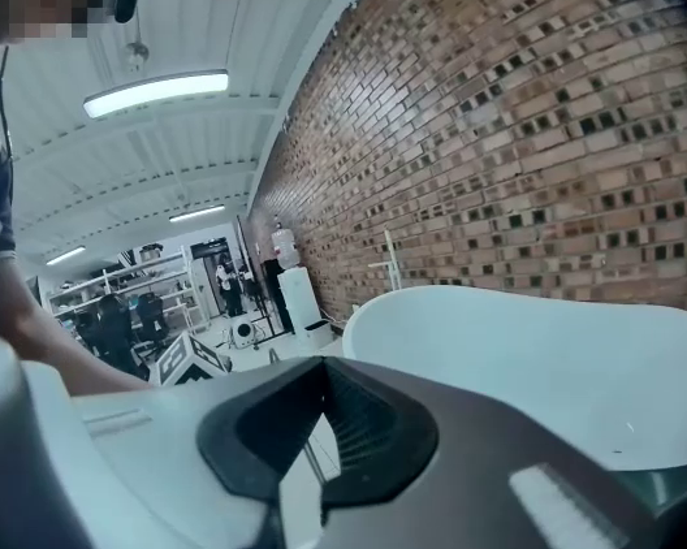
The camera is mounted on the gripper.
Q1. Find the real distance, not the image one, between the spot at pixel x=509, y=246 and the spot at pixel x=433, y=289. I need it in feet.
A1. 1.2

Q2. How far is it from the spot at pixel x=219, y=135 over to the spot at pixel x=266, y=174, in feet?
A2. 2.8

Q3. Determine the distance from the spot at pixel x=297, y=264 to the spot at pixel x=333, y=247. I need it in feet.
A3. 1.9

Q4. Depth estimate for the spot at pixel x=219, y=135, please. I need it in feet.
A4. 6.4

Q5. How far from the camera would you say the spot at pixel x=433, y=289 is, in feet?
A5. 2.9

